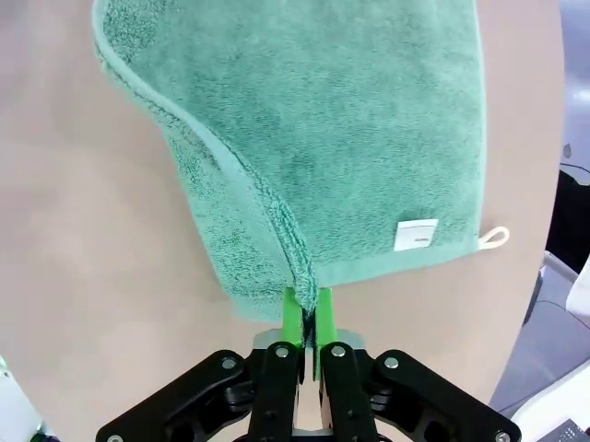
quick check: the white tag at [416, 234] or point [56, 38] closer to cam? point [56, 38]
Estimate the distance from the camera to point [35, 170]. Report lengths in cm. Number only. 18.6
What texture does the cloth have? fluffy, looped terry pile
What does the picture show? A black gripper with bright green fingertips pinches the edge of a mint green towel lying on a beige table.
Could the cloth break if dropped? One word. No
Quick one: point [529, 166] nearer the lens than the towel at [350, 120]? Yes or no? no
Estimate how far the white tag at [416, 234] lies from the towel at [350, 120] in the physical scene. Report lengths in cm. Number only. 10.5
